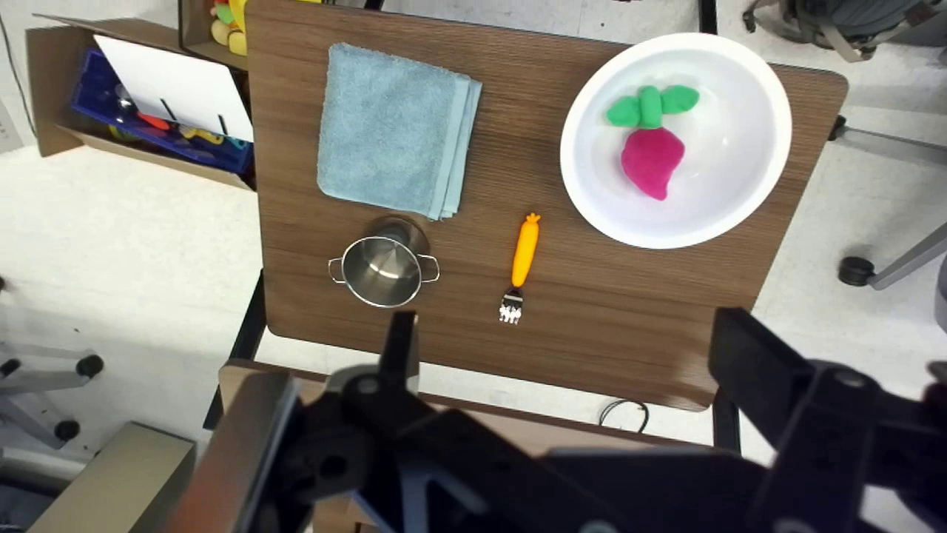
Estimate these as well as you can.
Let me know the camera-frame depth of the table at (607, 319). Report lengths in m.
The camera is 0.700 metres from the table at (607, 319).

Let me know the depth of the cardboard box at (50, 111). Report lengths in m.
The camera is 1.129 metres from the cardboard box at (50, 111).

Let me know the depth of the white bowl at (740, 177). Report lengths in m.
The camera is 0.537 metres from the white bowl at (740, 177).

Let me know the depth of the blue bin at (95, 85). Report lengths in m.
The camera is 1.155 metres from the blue bin at (95, 85).

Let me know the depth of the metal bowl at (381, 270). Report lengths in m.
The camera is 0.691 metres from the metal bowl at (381, 270).

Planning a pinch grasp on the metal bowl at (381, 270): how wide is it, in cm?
About 10.9 centimetres across.

